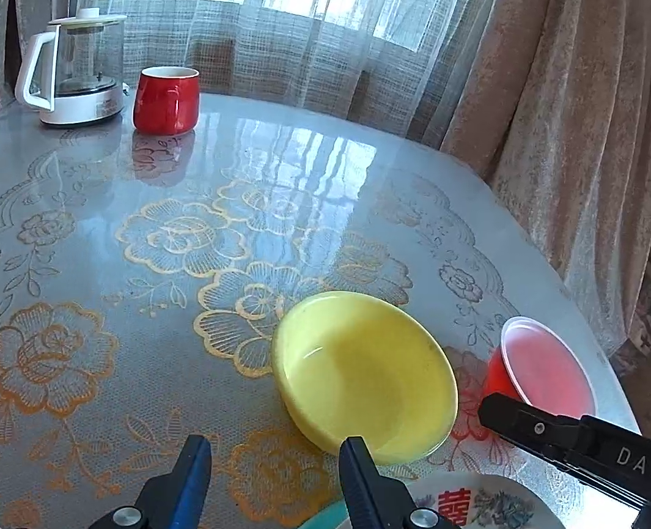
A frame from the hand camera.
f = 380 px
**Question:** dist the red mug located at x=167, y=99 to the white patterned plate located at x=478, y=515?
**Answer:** That's roughly 510 mm.

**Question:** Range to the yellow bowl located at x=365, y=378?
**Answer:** 244 mm, roughly.

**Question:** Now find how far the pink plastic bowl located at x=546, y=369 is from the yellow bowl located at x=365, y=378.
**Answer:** Best guess: 176 mm.

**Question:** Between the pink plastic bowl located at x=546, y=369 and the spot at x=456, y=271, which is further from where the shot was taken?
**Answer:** The spot at x=456, y=271 is the more distant one.

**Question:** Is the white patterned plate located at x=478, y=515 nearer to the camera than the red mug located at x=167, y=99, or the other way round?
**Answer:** The white patterned plate.

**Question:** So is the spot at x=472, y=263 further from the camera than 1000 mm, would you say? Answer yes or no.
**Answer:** no

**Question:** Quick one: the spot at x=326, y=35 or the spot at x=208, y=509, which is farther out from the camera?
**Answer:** Looks like the spot at x=326, y=35.

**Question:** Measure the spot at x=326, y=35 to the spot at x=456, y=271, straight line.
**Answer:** I get 735 mm.

